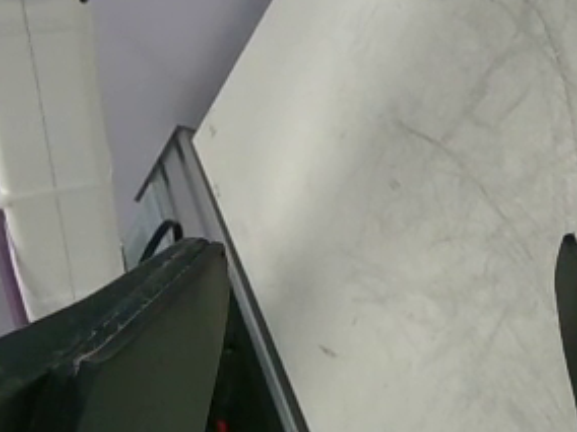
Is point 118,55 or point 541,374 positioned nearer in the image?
point 541,374

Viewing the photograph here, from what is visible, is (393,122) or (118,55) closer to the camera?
(393,122)

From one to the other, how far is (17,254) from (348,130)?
0.713 feet

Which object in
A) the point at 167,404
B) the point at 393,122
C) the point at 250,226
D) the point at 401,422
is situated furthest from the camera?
the point at 250,226

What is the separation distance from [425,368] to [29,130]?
0.742 feet

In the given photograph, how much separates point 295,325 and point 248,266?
3.43 inches

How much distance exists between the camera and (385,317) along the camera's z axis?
44.8 cm

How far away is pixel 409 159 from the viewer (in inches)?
18.43

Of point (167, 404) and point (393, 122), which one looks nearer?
point (167, 404)

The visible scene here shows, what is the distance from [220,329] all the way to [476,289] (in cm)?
26.6

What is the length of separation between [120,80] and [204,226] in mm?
168

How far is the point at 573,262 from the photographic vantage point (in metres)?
0.135

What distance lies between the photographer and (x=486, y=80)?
16.89 inches

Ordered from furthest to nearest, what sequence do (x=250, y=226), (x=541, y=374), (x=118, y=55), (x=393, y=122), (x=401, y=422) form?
1. (x=118, y=55)
2. (x=250, y=226)
3. (x=393, y=122)
4. (x=401, y=422)
5. (x=541, y=374)

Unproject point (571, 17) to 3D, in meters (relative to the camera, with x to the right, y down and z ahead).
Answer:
(0.144, -0.101, 0.385)

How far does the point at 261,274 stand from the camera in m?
0.577

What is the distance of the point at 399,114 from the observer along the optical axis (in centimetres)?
48.8

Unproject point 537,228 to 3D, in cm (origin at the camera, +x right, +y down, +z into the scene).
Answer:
(11.8, 0.6, 37.0)

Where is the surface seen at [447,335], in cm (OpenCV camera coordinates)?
(8.1, 6.0, 40.3)

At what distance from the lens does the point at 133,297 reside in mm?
113

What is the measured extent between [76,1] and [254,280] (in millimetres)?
269

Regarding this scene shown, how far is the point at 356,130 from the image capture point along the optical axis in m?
0.524

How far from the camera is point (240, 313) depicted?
57.3cm
